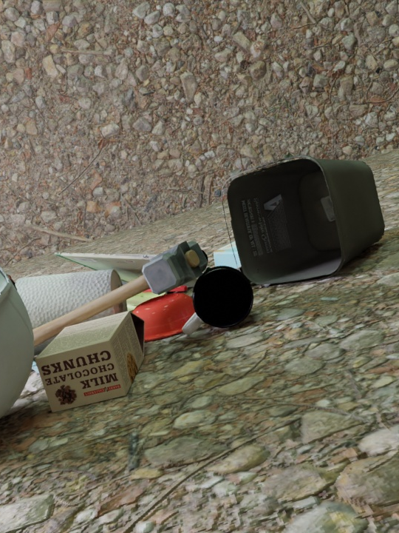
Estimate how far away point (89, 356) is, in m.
0.86
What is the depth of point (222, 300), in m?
0.93
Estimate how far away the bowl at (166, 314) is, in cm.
105.5
